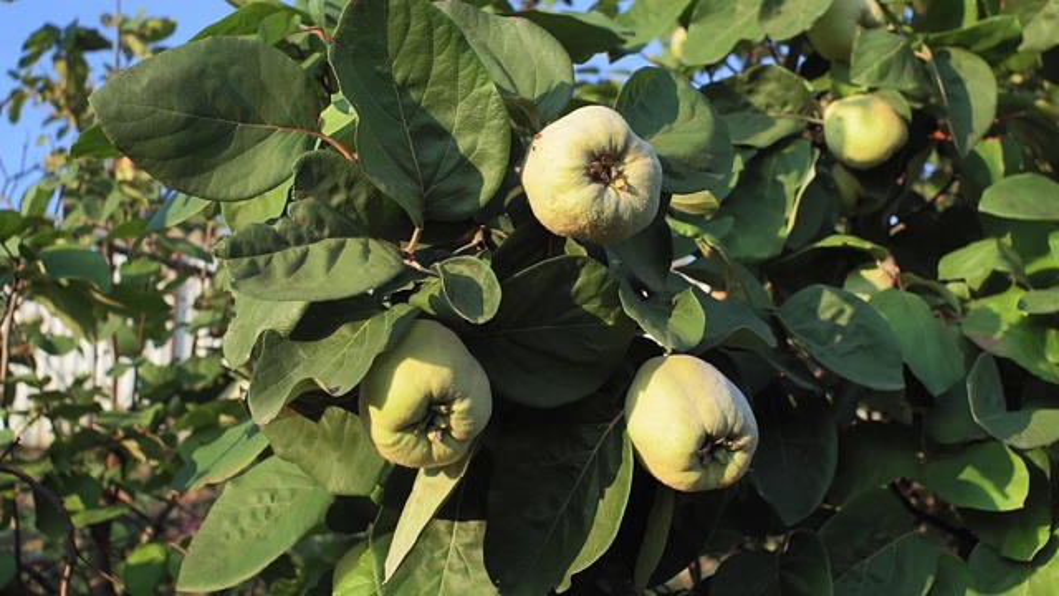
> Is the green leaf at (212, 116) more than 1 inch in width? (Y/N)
Y
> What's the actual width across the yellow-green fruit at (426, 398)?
2.8 inches
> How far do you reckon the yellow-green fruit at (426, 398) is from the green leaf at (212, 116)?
7.4 inches
